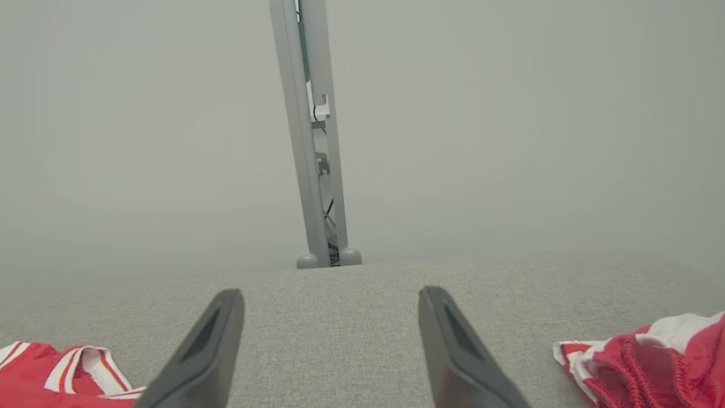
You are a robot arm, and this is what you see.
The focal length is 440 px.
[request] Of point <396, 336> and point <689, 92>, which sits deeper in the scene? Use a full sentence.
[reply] Of point <396, 336> and point <689, 92>, the more distant from the viewpoint is point <689, 92>.
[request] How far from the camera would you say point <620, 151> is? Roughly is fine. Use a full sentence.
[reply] The image puts point <620, 151> at a depth of 73 cm.
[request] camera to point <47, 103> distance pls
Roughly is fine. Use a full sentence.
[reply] Point <47, 103> is at a depth of 65 cm.
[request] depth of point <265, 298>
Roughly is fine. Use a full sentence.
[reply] Seen from the camera, point <265, 298> lies at a depth of 41 cm.
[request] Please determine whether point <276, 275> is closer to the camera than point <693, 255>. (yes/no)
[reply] yes
